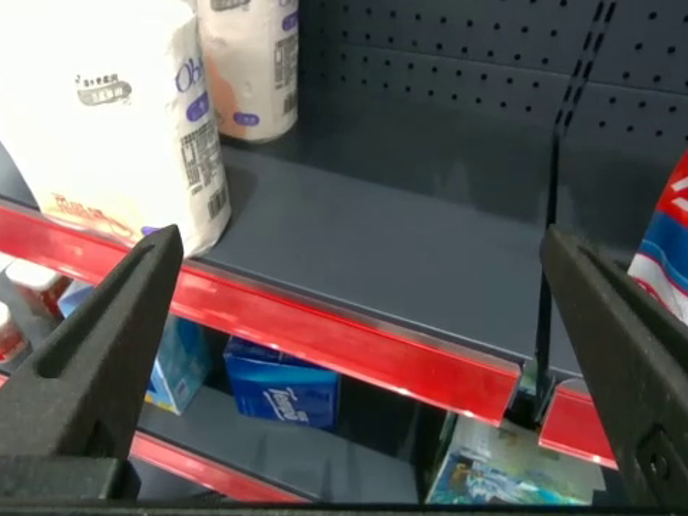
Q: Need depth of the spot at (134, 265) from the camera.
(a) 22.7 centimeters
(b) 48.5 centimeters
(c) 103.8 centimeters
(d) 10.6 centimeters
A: (d) 10.6 centimeters
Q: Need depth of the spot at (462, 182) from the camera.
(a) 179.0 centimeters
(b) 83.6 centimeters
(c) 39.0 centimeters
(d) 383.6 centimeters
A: (c) 39.0 centimeters
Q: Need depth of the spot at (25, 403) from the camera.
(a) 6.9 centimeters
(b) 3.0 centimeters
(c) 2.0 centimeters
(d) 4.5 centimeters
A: (a) 6.9 centimeters
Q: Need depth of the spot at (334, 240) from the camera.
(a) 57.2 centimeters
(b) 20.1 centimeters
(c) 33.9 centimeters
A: (c) 33.9 centimeters
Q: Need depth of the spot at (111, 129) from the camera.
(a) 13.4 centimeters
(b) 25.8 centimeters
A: (b) 25.8 centimeters
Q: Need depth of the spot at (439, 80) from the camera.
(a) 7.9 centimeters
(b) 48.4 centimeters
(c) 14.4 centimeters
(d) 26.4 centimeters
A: (b) 48.4 centimeters
